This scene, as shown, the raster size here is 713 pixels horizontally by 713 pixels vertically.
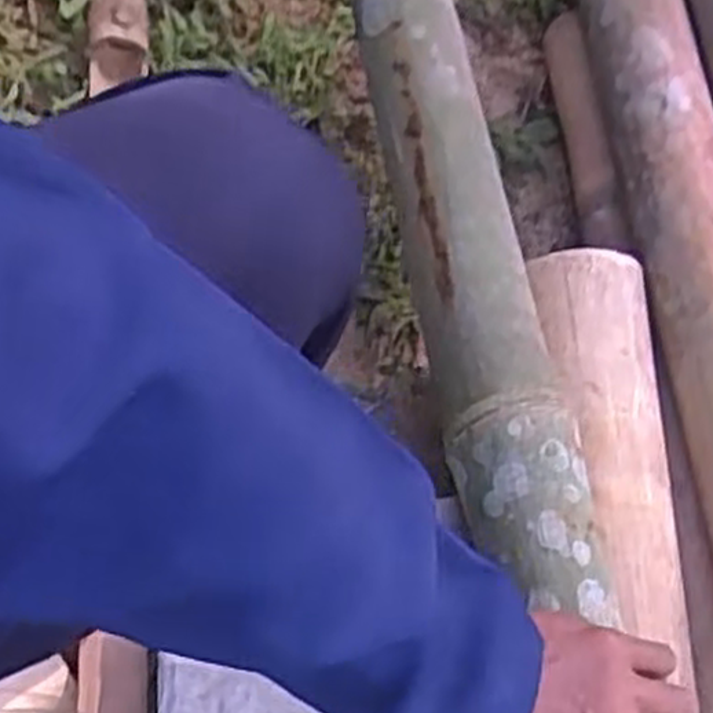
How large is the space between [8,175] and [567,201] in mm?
554

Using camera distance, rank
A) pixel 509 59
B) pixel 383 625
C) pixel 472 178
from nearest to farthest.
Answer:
pixel 383 625 → pixel 472 178 → pixel 509 59

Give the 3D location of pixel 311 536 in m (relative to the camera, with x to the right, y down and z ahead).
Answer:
(-0.014, 0.058, 0.341)

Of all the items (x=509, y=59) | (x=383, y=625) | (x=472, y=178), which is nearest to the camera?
(x=383, y=625)

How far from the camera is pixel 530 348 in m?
0.570

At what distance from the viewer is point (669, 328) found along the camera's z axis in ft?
2.051

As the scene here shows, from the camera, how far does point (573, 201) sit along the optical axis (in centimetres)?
75.3

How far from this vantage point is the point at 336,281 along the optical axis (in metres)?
0.410

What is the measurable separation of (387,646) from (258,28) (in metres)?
0.573

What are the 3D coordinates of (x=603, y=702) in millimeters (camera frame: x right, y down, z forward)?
(105, 146, 440)

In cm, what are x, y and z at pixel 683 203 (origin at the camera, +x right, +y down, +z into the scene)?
(18.2, -8.2, 62.2)

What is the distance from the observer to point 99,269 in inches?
10.85

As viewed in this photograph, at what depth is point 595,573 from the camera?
1.662 ft

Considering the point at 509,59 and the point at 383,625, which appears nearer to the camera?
the point at 383,625

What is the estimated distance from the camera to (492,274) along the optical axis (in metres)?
0.593

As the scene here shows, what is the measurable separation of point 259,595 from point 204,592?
0.018 meters

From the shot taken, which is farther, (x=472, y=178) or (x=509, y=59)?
(x=509, y=59)

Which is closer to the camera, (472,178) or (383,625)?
(383,625)

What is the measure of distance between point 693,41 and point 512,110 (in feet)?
0.490

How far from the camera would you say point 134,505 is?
0.958ft

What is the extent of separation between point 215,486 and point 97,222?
81mm

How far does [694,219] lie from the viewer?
2.029 ft

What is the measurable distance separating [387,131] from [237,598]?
1.281ft
